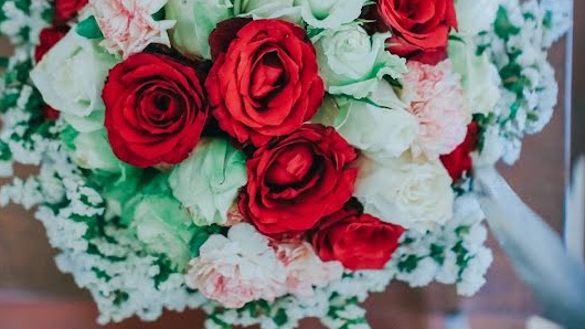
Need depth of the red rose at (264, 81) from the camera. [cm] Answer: 49.6 cm
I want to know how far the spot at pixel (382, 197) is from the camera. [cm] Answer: 54.1 cm
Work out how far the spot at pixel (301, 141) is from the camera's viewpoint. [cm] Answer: 51.8 cm
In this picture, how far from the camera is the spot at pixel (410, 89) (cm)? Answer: 54.1 cm
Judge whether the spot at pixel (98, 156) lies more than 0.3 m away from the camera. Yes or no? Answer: Yes
